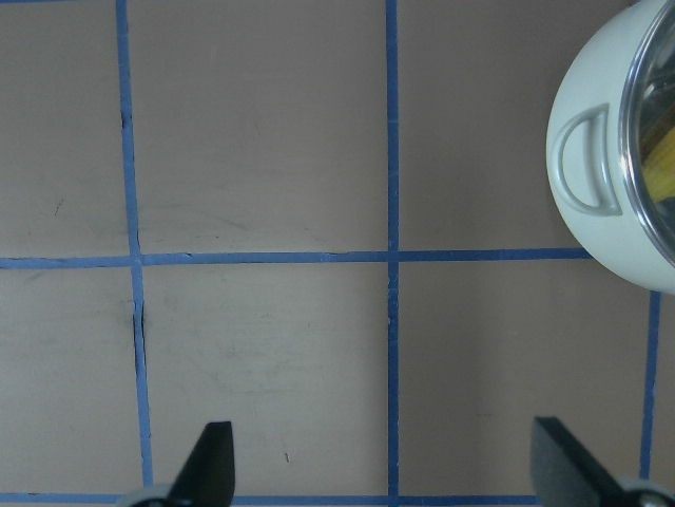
> How much distance separates the camera from the spot at (x=526, y=338) in m? Roughly is fine. Just the number.
0.45
> How much distance separates the camera from the spot at (x=105, y=130) in m? Roughly is fine. Just the number.
0.44
> How much distance separates the camera from the spot at (x=634, y=67) in m? Roughly is fine. Just the number.
0.30
> How much distance separates the camera from the spot at (x=484, y=400) in m? Roughly is fine. Just the number.
0.45
> How much distance separates the camera from the spot at (x=642, y=80) in m? Roughly is fine. Just the number.
0.30
> How much distance separates the camera from the spot at (x=448, y=322) in m? Roughly is fine. Just the number.
0.45
> Camera-to-spot at (x=112, y=431) range in m? Roughly is fine. Just the number.
0.47
